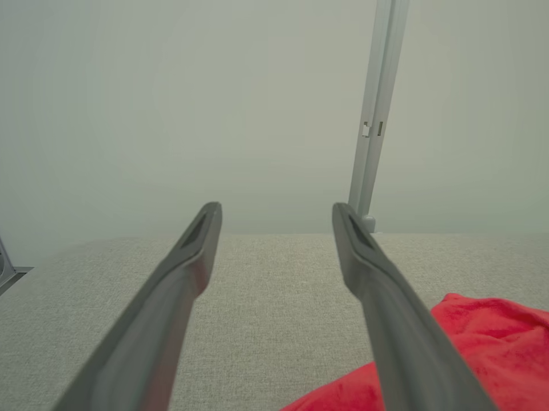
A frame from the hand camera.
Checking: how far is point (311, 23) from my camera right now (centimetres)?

56.3 centimetres

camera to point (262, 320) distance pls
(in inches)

11.2 inches

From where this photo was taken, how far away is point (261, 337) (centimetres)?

26.7 centimetres

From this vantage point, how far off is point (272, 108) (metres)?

0.633 metres

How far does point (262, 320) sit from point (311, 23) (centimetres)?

57.9 centimetres

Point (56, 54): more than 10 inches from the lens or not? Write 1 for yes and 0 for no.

1

